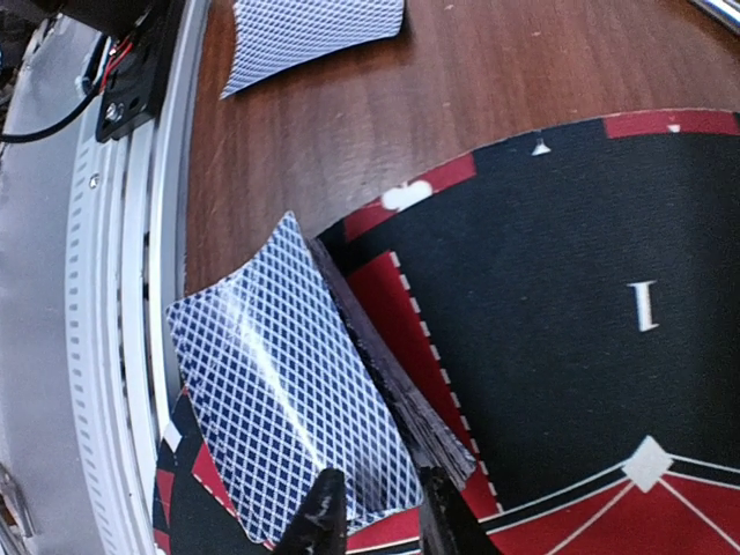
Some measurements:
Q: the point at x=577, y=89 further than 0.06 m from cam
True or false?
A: True
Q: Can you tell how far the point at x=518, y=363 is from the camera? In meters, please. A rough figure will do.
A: Approximately 0.10 m
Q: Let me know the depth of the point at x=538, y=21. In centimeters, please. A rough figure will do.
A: Approximately 10 cm
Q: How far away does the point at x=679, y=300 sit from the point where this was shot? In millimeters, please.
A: Approximately 83 mm
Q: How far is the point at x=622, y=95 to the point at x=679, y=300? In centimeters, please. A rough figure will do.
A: Approximately 6 cm
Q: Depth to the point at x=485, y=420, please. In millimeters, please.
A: Approximately 104 mm
